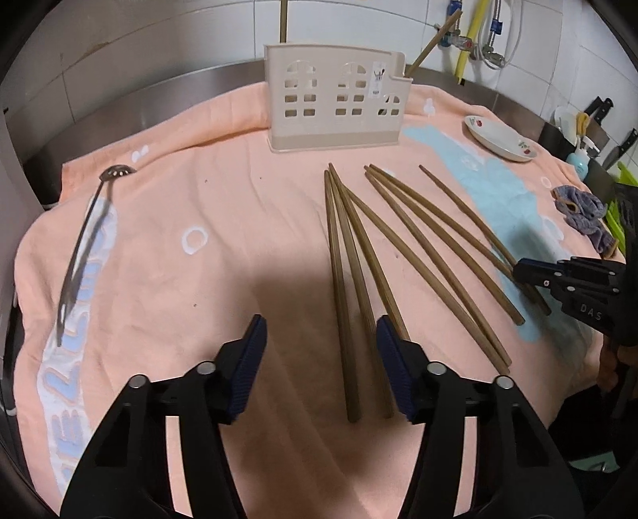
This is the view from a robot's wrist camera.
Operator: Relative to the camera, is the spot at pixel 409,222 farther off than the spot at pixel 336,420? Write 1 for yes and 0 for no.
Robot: 1
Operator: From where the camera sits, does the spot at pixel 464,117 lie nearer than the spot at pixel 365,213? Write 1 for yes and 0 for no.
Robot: 0
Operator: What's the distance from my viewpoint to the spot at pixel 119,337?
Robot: about 0.128 m
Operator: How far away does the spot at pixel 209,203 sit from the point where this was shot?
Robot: about 0.220 m
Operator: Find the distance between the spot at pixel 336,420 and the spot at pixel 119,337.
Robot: about 0.161 m
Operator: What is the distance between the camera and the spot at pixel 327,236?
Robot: about 0.201 m
